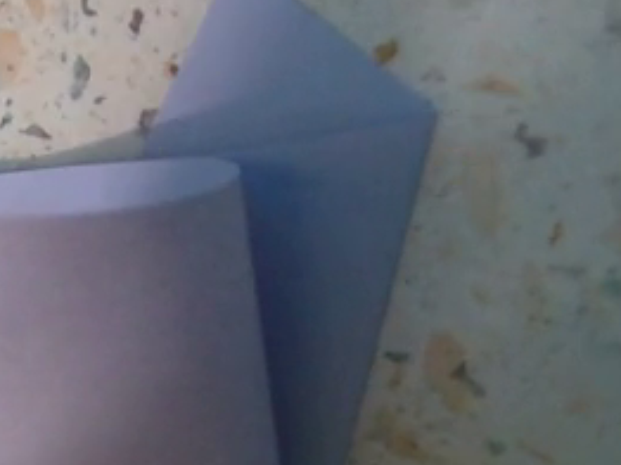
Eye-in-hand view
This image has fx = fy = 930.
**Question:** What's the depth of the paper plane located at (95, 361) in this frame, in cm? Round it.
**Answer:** Its depth is about 8 cm.

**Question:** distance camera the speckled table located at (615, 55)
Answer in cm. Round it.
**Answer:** Roughly 6 cm from the viewpoint.

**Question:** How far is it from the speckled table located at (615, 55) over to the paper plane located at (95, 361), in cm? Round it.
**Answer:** 5 cm

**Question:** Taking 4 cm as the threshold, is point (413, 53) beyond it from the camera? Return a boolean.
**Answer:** True

